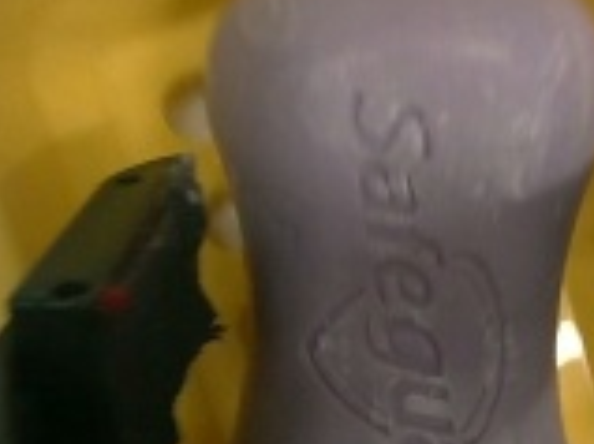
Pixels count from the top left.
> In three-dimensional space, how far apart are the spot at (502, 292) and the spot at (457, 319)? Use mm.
roughly 5 mm
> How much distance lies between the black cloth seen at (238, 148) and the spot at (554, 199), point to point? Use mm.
I can't tell, because I don't see any black cloth.
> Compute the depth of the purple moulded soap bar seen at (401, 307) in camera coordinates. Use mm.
roughly 84 mm
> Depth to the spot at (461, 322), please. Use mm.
roughly 84 mm
